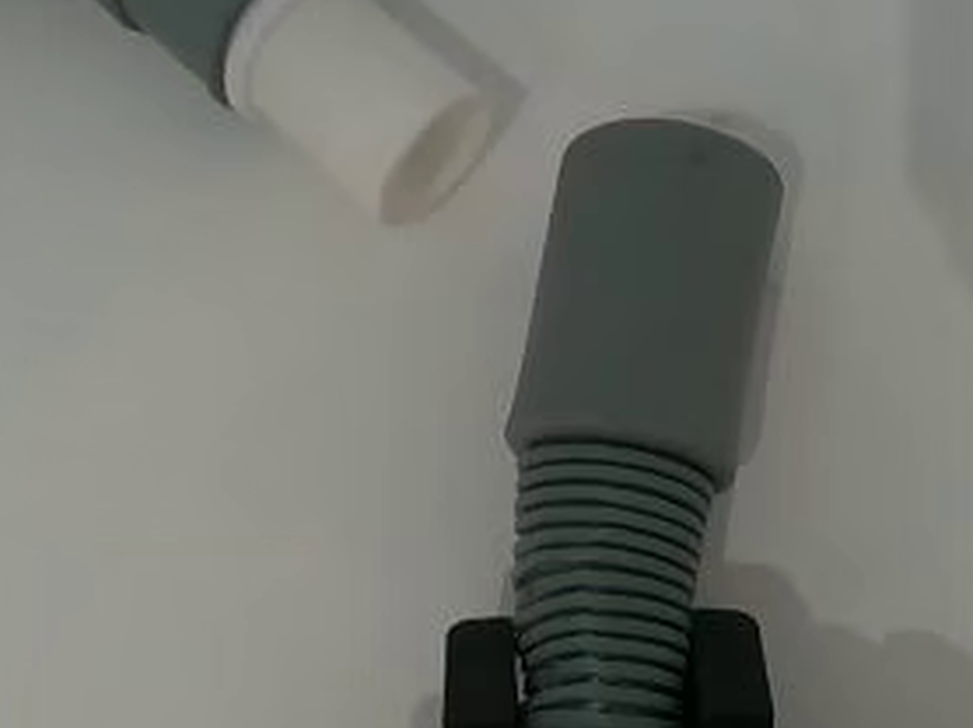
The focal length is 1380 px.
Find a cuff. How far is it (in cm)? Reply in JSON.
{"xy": [645, 278], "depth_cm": 16.8}
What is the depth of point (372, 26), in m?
0.170
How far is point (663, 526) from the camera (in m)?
0.167
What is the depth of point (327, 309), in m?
0.184
